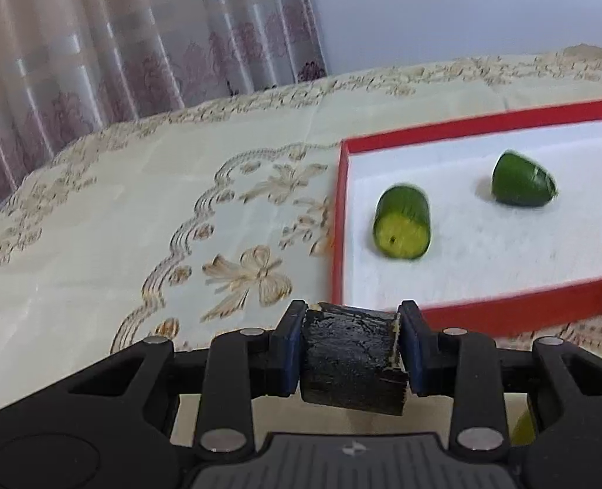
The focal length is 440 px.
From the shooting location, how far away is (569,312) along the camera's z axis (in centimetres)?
17.8

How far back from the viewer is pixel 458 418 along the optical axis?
0.218ft

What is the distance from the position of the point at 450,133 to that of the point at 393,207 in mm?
117

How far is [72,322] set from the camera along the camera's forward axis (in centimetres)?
29.0

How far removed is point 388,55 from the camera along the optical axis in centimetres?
119.0

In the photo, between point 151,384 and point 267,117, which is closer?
point 151,384

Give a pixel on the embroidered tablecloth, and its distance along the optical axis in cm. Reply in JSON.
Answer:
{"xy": [152, 227], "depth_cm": 37.3}

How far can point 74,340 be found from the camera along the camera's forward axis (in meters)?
0.274

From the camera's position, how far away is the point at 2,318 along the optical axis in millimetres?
316

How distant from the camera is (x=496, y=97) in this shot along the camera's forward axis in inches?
16.69

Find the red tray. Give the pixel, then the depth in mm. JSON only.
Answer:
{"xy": [562, 303], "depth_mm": 173}

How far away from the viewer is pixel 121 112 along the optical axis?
0.912 meters

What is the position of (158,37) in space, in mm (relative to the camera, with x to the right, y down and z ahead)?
(-334, -455, 879)

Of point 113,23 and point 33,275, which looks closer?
point 33,275

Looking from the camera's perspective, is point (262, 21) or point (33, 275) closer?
point (33, 275)

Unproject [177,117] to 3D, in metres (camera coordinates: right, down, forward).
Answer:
(-0.193, -0.189, 0.635)

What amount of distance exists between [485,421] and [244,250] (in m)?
0.258

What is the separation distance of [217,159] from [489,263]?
0.318 m

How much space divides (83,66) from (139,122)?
0.838 feet
